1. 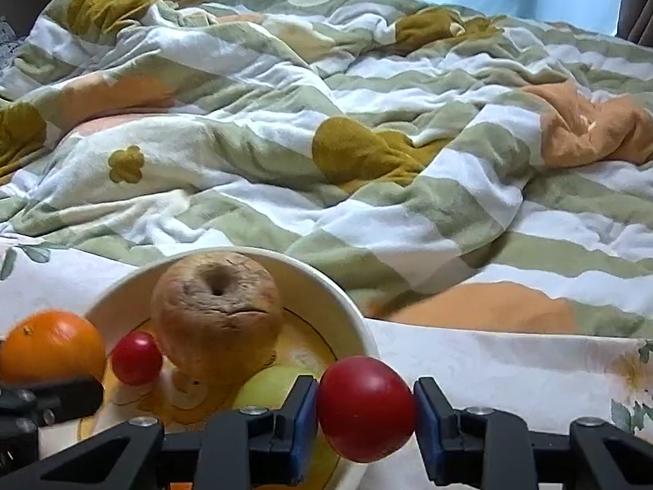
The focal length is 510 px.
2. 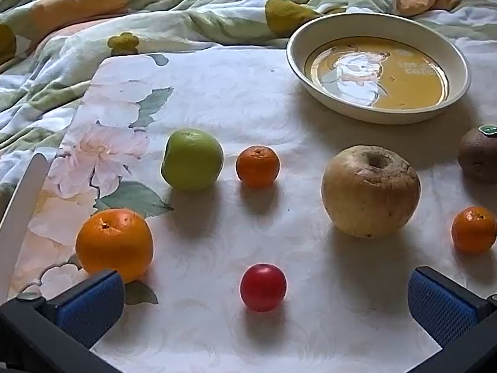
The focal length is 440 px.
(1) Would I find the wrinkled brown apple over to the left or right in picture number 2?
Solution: Right
